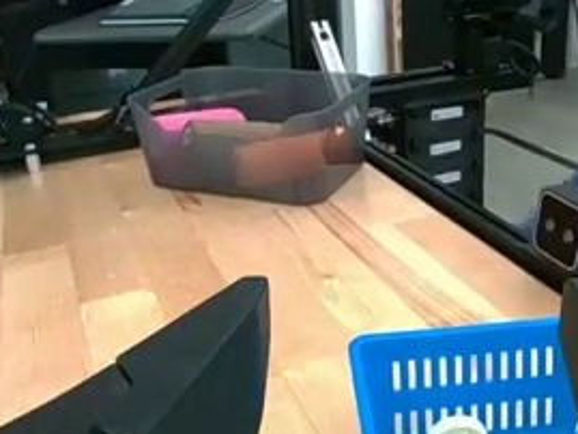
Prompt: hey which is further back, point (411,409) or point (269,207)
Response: Point (269,207)

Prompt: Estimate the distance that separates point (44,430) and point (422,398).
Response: Approx. 11.7 inches

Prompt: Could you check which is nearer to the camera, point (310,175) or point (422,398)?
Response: Point (422,398)

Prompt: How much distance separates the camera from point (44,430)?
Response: Approx. 2.5 inches

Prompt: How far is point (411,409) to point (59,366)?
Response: Approx. 9.0 inches

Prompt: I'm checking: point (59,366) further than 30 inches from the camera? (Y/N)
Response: N

